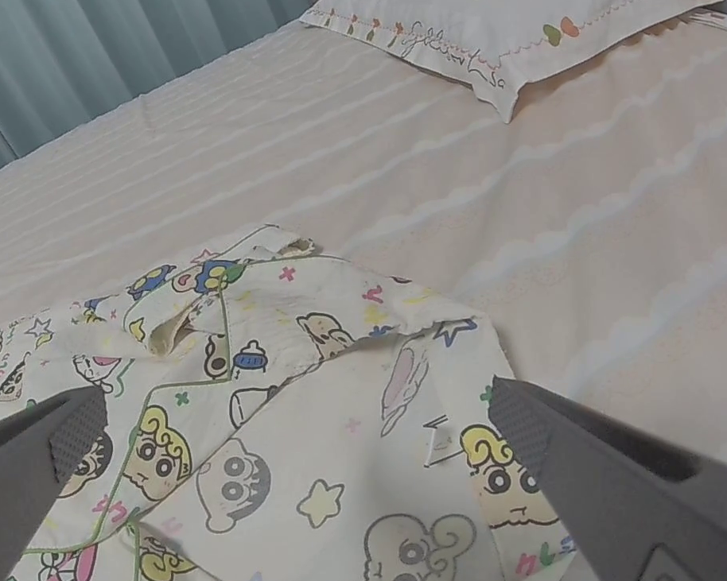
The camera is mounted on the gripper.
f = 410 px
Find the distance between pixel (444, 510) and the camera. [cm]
15.8 centimeters.
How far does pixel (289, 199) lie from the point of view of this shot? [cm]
35.9 centimeters.
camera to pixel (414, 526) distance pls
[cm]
15.8 centimeters.
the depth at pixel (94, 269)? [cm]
36.8 centimeters.
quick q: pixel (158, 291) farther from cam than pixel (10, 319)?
No.
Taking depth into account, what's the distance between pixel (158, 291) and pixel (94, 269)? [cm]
16.7 centimeters.
